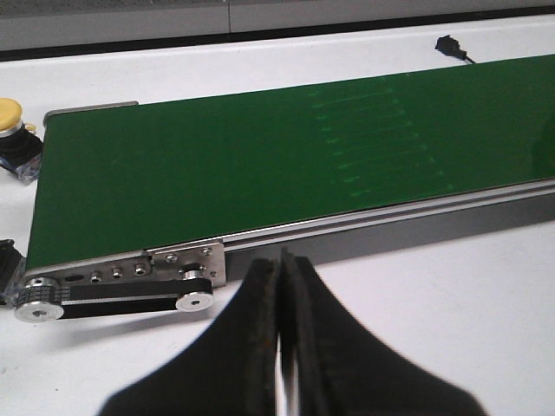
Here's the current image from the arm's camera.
Is point column 526, row 31 or is the yellow button near column 9, row 113 the farther one from the camera? point column 526, row 31
Check: point column 55, row 243 nearer than 20 inches to camera? yes
I'd like the distance from the camera to the green belt near column 261, row 165. (in inches) A rough figure will do. ~13 inches
Compute the depth of point column 222, row 245 in camera coordinates. (in inches) A rough figure will do. ~12 inches
Point column 5, row 169 is how far from the green belt near column 261, row 165, in inches? A rough figure will do. ~10 inches
